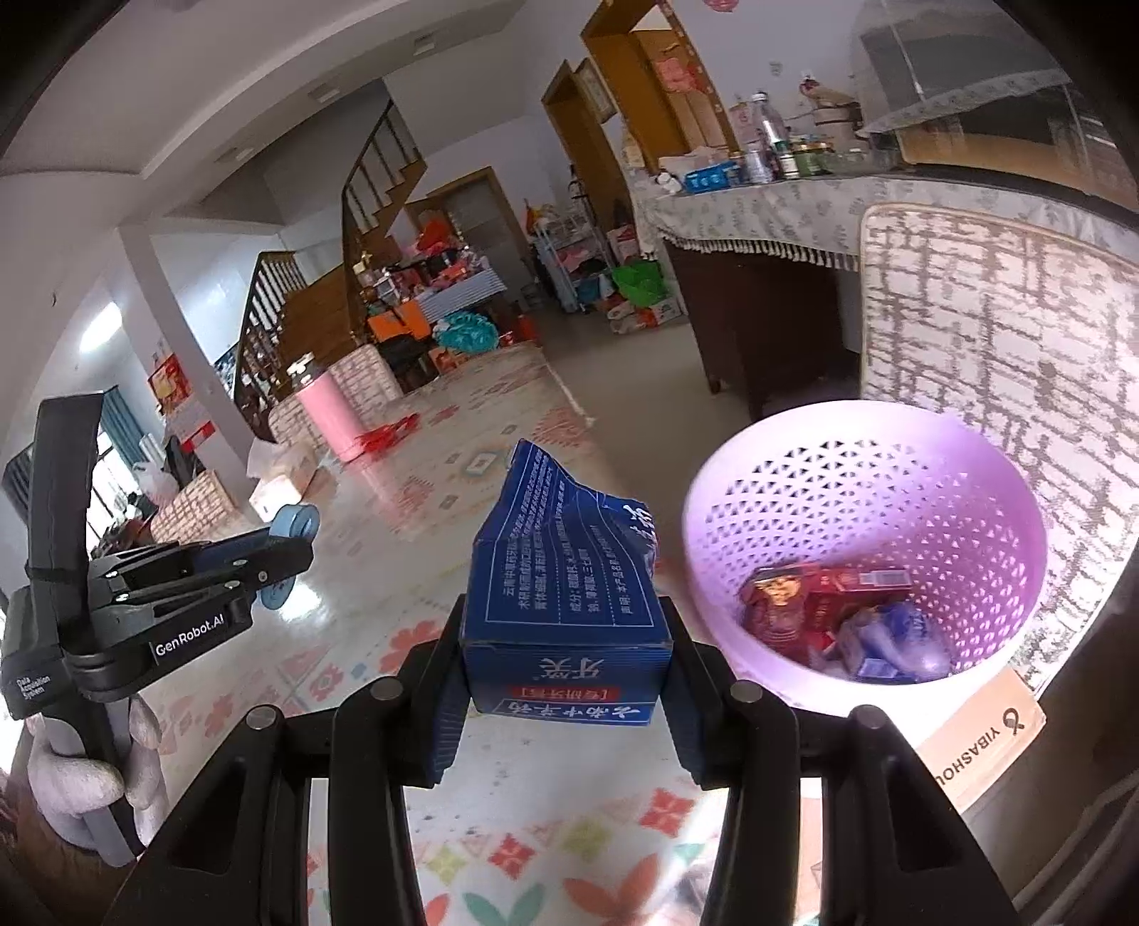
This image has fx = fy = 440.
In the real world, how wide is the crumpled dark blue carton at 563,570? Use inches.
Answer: Approximately 1.8 in
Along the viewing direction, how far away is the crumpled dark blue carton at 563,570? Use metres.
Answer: Approximately 0.108 m
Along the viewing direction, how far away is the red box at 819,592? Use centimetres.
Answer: Approximately 28.4 cm
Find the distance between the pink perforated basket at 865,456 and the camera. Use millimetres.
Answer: Approximately 261 mm
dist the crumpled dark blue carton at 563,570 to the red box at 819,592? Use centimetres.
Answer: Approximately 26.9 cm
